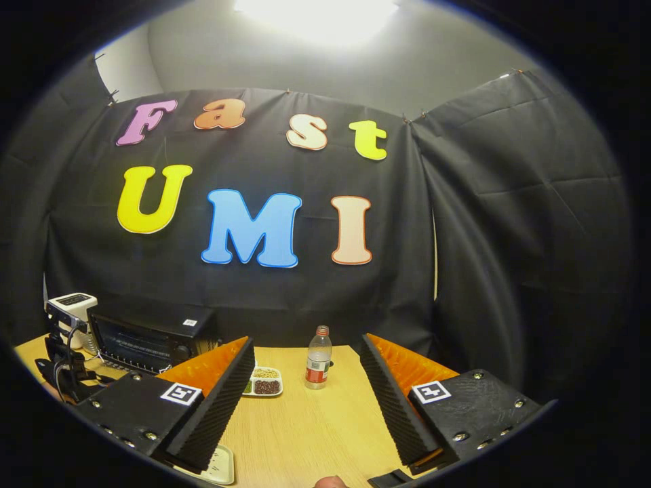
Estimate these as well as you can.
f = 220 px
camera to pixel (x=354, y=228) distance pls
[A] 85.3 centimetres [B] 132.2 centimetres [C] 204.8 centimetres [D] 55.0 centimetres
A
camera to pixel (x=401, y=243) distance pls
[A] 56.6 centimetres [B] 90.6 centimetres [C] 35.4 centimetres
B
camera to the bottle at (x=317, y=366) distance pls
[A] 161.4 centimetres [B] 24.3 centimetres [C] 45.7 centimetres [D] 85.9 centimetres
C
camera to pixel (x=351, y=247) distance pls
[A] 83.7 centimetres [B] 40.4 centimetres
A
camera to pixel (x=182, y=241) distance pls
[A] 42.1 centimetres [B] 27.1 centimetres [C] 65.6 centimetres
C
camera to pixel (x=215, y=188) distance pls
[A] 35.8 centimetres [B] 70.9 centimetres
B
